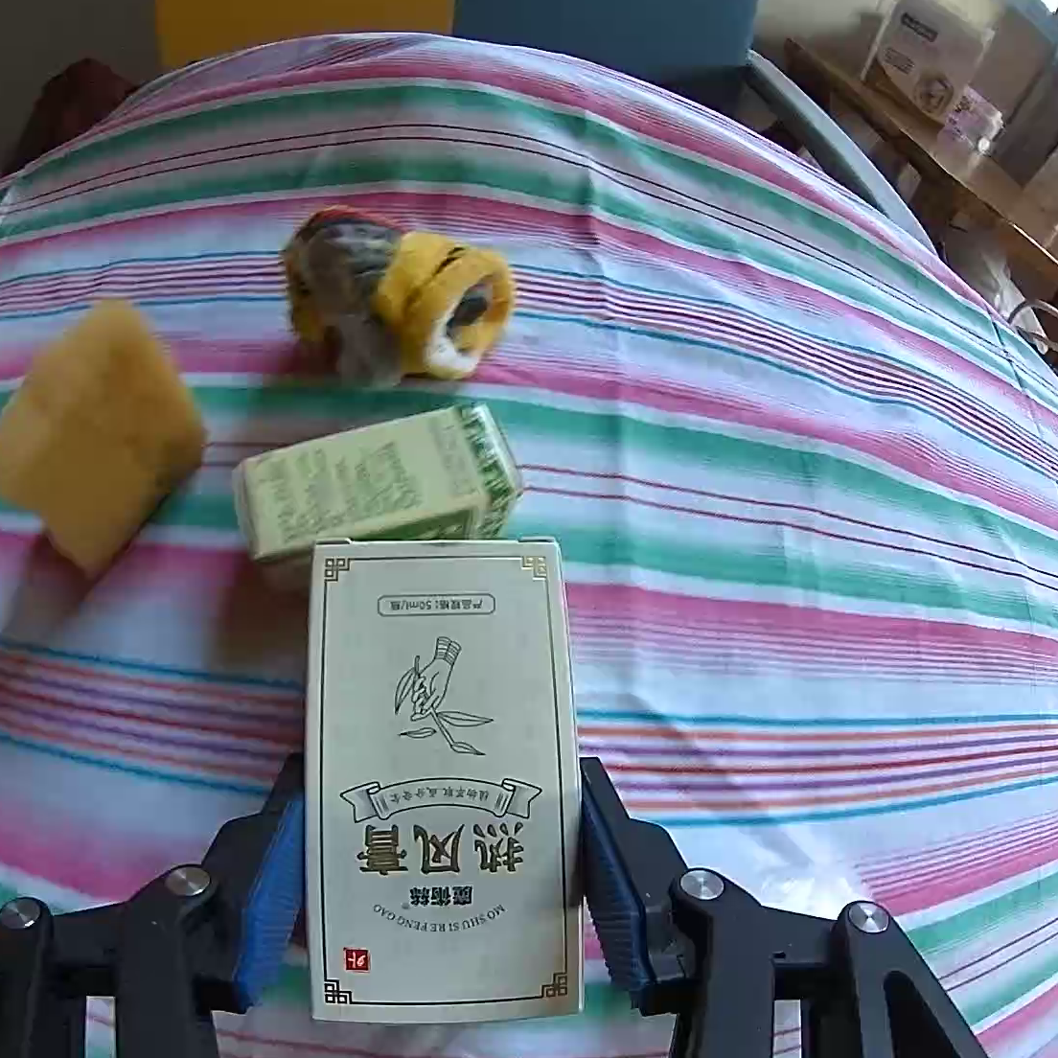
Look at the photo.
Across the image, toward the cream box seen at <443, 768>, which way does the yellow sponge need to go? Left or right?
Right.
To be placed on the yellow sponge, does the cream box seen at <443, 768> have to go down or up in the frame?
Up.
Considering only the vertical axis of the image, is the cream box seen at <443, 768> down or up from the small green-printed box seen at <380, 494>?
Down.
